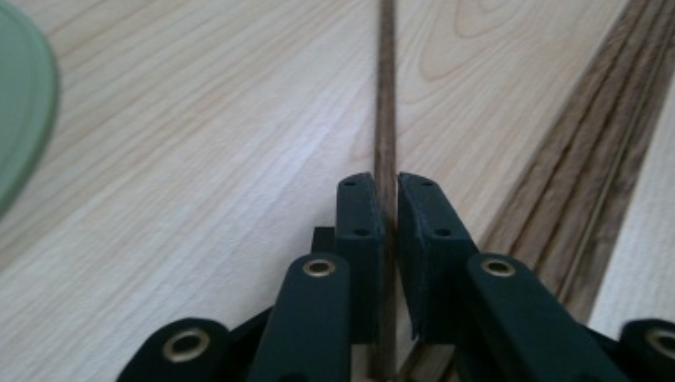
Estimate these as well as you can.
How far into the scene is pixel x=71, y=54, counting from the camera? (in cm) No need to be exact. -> That's 14 cm.
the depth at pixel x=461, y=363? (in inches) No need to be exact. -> Depth: 3 in.
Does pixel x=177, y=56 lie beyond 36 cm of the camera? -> no
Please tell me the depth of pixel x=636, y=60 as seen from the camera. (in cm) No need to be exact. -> It's about 15 cm away.
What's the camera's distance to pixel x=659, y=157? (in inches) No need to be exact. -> 5 in or so.
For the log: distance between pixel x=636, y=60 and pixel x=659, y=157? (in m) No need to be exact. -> Estimated: 0.05 m.
